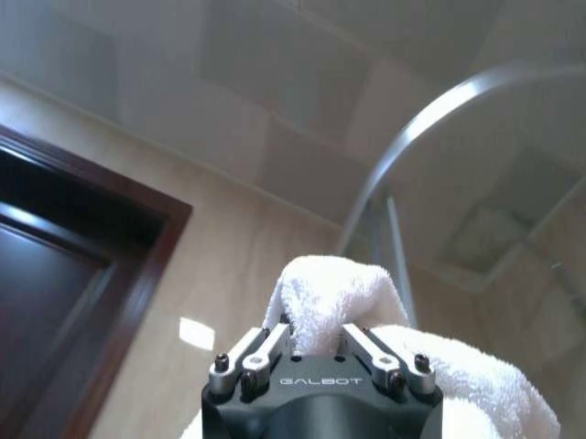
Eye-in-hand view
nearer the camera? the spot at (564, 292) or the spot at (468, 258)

spot at (564, 292)

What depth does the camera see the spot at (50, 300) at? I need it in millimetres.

910

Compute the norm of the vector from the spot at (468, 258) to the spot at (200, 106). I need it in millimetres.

1255

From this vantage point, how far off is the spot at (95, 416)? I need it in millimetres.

695

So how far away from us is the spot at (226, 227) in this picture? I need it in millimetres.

1190

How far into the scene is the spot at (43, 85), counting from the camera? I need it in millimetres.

1240

